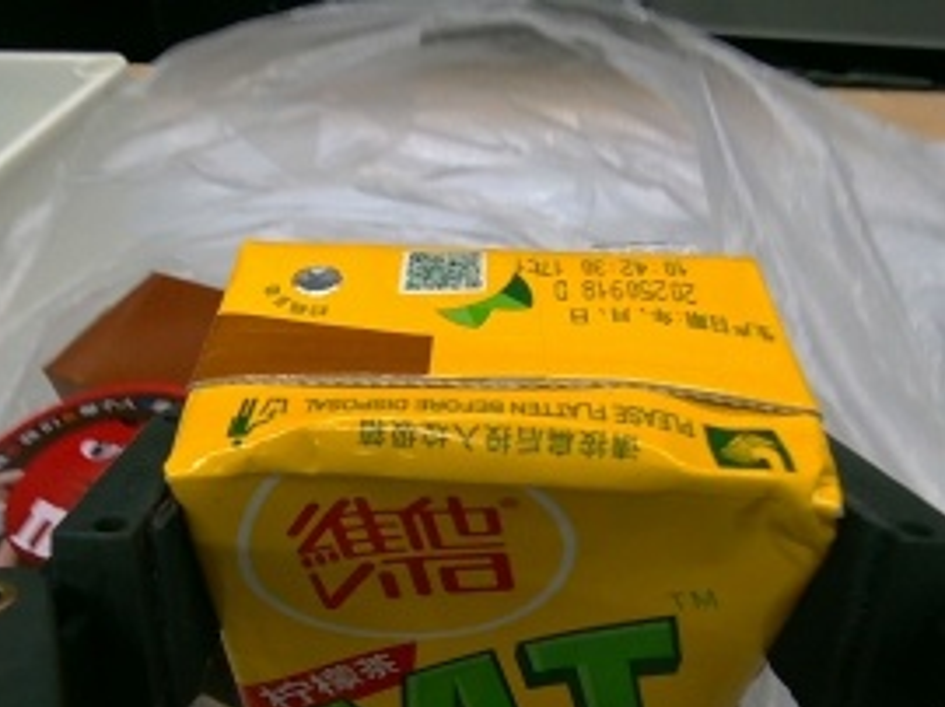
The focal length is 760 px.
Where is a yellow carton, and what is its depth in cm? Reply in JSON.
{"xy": [505, 484], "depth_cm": 7.1}
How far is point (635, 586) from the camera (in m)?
0.077
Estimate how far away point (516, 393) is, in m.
0.075
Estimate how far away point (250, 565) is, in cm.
7.9
